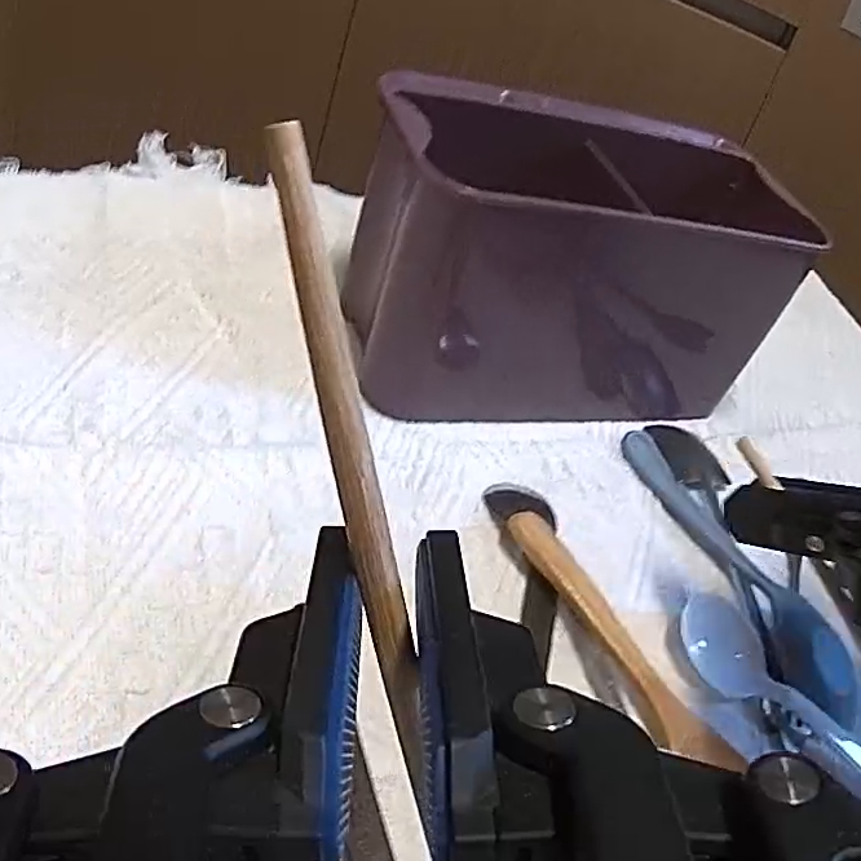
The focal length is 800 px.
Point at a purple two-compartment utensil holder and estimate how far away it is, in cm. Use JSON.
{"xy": [568, 270], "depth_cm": 27.3}
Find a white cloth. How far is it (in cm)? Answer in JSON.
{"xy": [38, 400], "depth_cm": 26.7}
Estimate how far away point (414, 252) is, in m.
0.265
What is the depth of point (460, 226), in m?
0.251
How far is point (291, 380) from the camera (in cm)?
31.0
